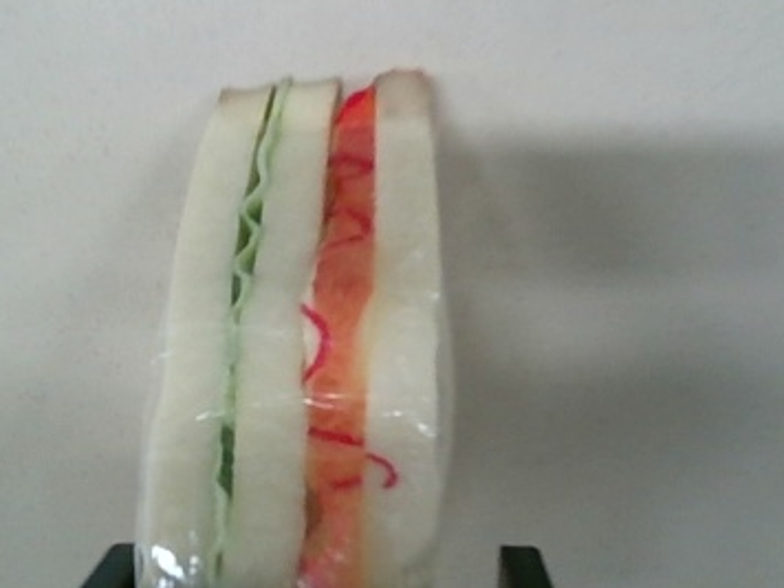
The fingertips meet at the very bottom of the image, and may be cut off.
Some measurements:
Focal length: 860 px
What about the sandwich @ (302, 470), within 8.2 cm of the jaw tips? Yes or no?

yes

